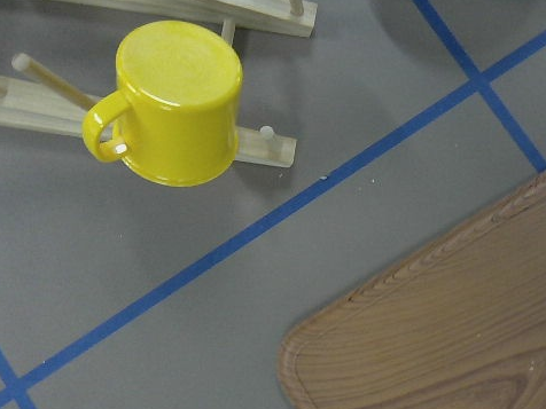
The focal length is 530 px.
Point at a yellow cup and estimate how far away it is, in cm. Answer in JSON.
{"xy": [173, 109], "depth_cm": 27.3}
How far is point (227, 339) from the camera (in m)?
0.37
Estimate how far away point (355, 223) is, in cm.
38.0
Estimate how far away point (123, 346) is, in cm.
37.1
